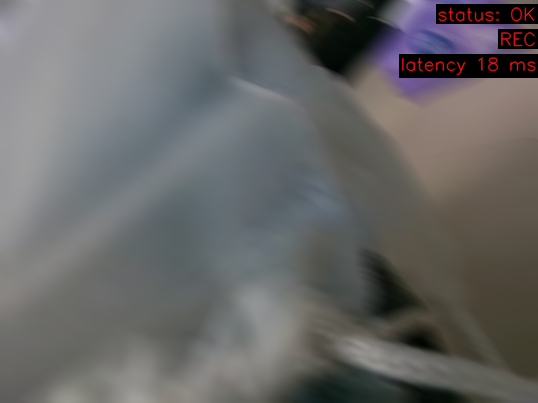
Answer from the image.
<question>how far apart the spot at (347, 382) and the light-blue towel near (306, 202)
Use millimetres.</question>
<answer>approx. 35 millimetres</answer>
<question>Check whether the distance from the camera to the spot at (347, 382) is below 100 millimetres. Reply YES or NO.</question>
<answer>YES</answer>
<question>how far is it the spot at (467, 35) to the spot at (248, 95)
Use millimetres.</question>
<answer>approx. 269 millimetres</answer>
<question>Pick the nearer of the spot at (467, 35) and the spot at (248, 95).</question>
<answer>the spot at (248, 95)</answer>
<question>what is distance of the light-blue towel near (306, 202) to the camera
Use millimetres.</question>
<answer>approx. 71 millimetres</answer>
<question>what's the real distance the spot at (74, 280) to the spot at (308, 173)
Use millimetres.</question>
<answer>approx. 67 millimetres</answer>
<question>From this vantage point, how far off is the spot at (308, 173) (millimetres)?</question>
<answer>approx. 72 millimetres</answer>
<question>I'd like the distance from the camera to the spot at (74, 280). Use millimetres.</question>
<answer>approx. 87 millimetres</answer>
